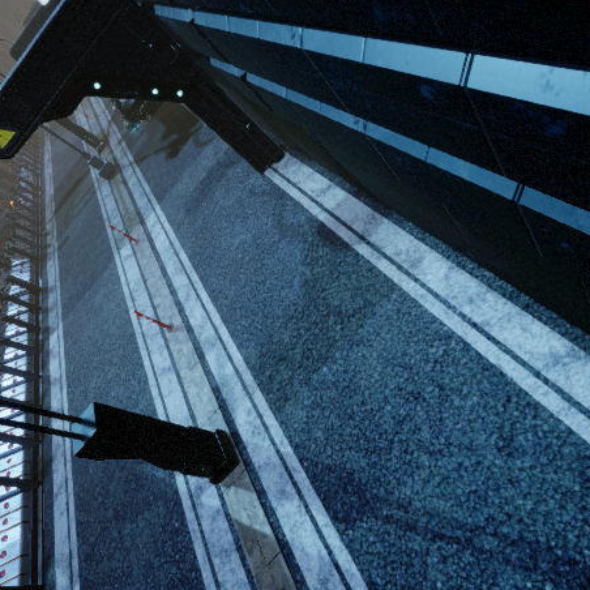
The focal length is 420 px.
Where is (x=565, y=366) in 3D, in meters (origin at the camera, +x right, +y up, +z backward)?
(2.88, -0.74, -4.67)

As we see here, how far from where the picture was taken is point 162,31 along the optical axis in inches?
276

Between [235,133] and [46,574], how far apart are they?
32.3ft

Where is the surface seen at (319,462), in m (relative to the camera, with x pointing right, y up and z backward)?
(0.32, -2.29, -5.93)

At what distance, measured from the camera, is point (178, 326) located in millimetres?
9237

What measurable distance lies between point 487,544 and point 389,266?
362 cm

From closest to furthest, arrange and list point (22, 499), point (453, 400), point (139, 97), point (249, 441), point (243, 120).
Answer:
1. point (453, 400)
2. point (249, 441)
3. point (139, 97)
4. point (243, 120)
5. point (22, 499)

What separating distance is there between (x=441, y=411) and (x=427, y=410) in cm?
18

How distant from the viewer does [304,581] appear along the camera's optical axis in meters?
5.44

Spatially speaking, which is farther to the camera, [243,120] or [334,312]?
[243,120]

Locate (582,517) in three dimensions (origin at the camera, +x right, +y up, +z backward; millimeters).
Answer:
(2641, -2036, -4139)

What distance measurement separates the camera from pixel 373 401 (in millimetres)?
5811

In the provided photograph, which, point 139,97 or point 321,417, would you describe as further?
point 139,97

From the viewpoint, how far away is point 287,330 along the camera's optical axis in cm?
726

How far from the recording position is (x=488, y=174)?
2547 millimetres

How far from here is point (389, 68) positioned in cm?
214

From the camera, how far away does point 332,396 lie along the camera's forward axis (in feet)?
20.4

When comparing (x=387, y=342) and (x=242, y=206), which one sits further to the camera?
(x=242, y=206)

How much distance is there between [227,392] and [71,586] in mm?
4731

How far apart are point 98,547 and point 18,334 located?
8.89 metres

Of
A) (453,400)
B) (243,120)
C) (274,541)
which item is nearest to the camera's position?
(453,400)

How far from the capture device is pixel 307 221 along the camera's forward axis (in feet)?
26.6

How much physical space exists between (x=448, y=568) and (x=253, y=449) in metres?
3.10
